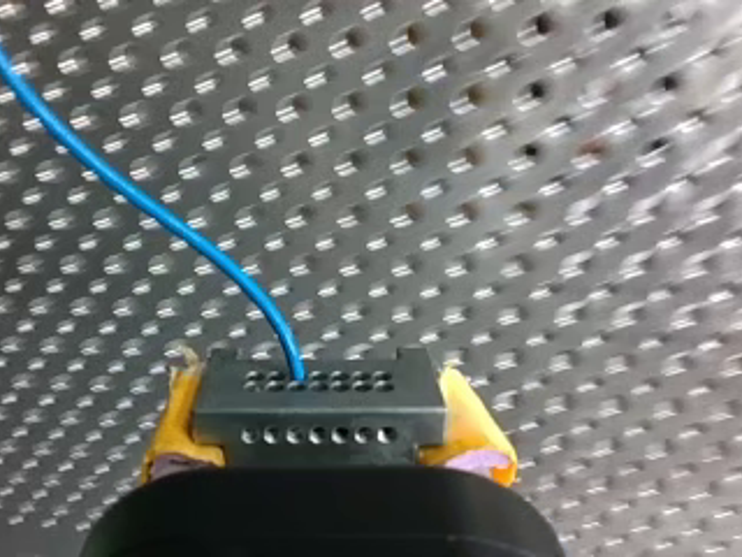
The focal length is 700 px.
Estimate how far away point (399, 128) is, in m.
0.242
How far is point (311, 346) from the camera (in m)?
0.291
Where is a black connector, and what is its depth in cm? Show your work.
Position in the image: (318, 416)
Edges: (193, 407), (444, 407)
Size in pixels = 444 − 193 = 251 px
True size ≈ 4.0 cm
Depth = focal length × true size ÷ size in pixels = 700 × 4.0 ÷ 251 = 11.2 cm
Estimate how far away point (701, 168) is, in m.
0.229
